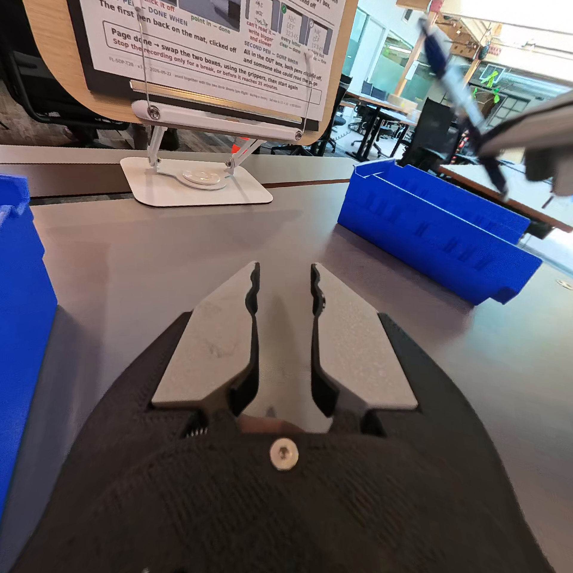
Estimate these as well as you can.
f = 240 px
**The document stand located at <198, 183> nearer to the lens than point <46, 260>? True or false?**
False.

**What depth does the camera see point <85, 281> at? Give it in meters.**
0.223 m.

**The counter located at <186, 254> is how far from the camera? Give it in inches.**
11.2 in.

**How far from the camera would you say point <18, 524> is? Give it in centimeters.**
11.7 cm.

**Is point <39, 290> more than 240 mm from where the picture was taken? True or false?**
False.

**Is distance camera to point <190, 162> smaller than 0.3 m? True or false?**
False.

